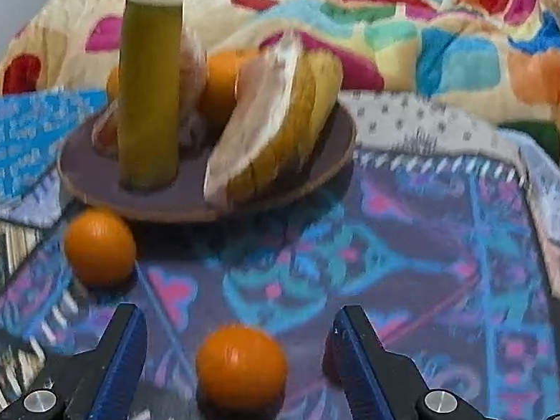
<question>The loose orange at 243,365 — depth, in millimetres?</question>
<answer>147</answer>
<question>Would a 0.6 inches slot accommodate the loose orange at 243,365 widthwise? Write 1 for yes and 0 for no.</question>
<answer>0</answer>
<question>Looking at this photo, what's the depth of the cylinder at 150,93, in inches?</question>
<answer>9.4</answer>
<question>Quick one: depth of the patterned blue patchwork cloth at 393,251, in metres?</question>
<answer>0.217</answer>
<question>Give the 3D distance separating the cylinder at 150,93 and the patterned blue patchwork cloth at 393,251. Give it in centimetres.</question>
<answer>15.6</answer>
